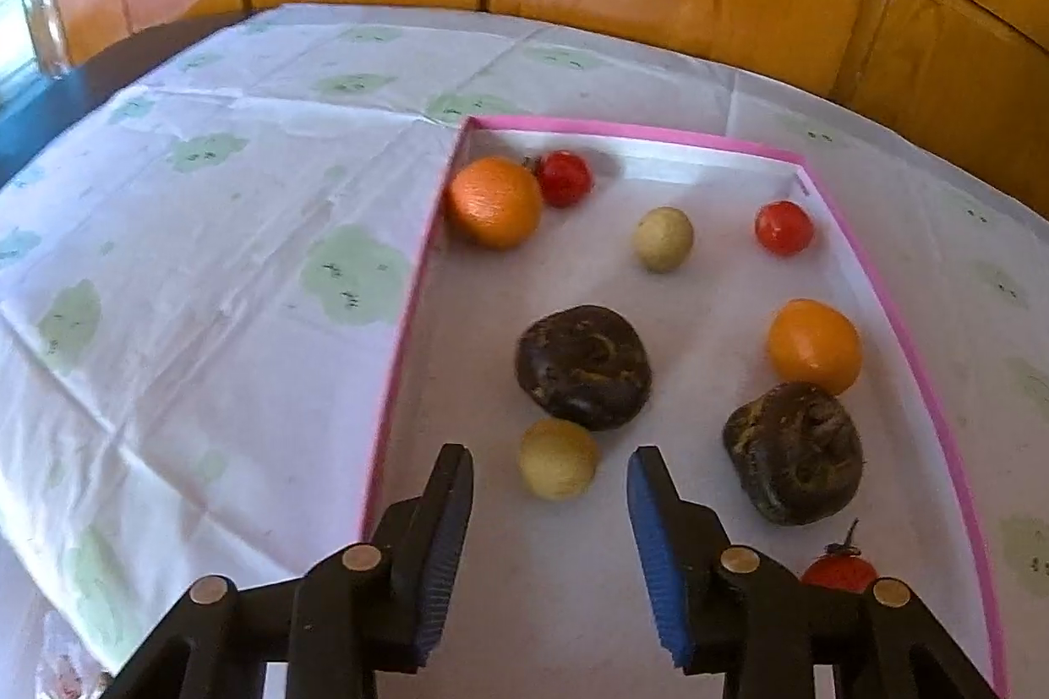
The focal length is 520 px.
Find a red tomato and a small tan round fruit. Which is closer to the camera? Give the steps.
Red tomato: at (784, 226), depth ≈ 22.2 cm
Small tan round fruit: at (558, 455), depth ≈ 13.9 cm
Comparison: 13.9 < 22.2
Closer to the camera: small tan round fruit
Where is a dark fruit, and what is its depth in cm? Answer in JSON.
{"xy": [793, 444], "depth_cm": 14.1}
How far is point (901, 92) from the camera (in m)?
0.382
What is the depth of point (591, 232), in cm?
23.2
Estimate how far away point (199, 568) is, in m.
0.121
